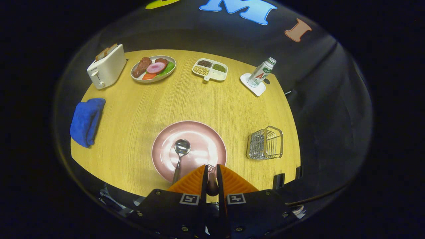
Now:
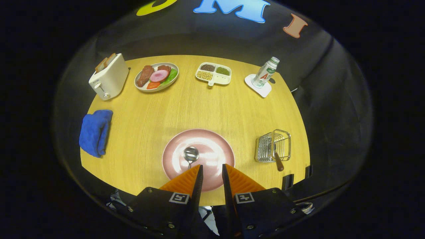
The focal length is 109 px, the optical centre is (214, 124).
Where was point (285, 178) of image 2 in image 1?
[276, 177]
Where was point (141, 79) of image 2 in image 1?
[138, 70]
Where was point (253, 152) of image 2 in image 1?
[245, 148]
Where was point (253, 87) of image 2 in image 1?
[248, 85]
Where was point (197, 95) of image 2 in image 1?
[192, 89]
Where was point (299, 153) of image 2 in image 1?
[290, 153]
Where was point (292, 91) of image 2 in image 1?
[285, 93]
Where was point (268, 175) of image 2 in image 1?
[259, 173]
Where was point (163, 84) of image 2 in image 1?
[159, 76]
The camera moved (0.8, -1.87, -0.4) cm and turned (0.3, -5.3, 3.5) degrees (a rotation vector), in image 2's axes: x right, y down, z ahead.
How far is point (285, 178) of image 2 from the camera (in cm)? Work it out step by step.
Match in image 1: (276, 177)
Lens distortion: too large to triangulate
Depth ≈ 28.3 cm
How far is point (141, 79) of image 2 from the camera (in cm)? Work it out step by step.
Match in image 1: (138, 70)
Lens distortion: too large to triangulate
Depth ≈ 32.6 cm
